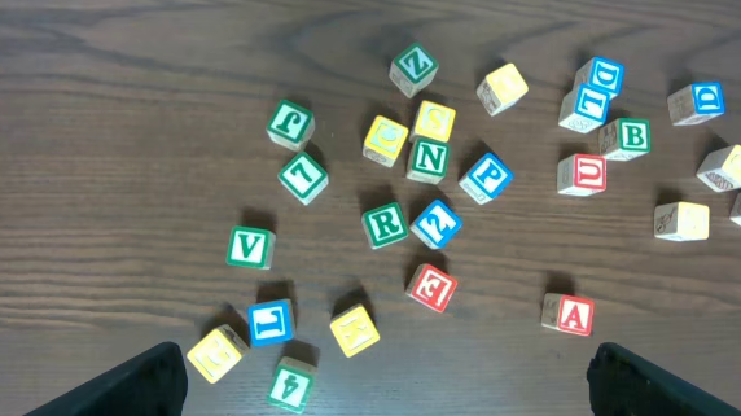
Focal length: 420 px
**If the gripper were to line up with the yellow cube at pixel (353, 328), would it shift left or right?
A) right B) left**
B

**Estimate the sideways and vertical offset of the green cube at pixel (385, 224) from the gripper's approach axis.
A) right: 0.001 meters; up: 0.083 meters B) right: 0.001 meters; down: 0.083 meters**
B

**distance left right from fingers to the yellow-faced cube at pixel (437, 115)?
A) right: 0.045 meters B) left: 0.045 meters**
A

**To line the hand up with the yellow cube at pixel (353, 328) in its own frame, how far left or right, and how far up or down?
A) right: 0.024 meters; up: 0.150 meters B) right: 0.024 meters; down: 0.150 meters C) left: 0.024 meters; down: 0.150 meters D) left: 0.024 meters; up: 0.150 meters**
C

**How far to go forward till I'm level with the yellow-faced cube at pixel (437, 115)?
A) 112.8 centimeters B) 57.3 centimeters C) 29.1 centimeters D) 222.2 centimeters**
C

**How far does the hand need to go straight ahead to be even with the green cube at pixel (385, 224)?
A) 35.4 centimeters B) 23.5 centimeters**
B

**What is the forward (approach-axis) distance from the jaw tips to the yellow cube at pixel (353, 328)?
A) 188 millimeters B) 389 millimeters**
A

